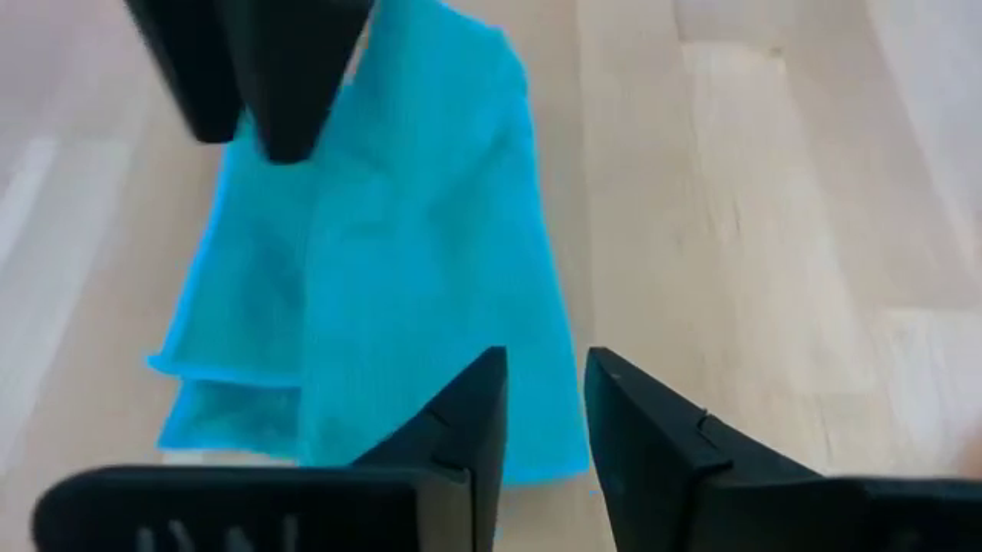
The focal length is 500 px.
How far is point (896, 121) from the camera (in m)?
0.215
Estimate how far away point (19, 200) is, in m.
0.193
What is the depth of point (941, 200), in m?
0.199
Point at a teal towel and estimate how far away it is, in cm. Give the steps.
Location: (373, 270)
Endpoints: (193, 272), (545, 232)
Size in the image = √((545 - 193)² + (272 - 232)²) = 354 px
Actual size ≈ 12.8 cm
Distance from the camera = focal length × actual size / size in the image = 500 × 12.8 / 354 = 18.1 cm
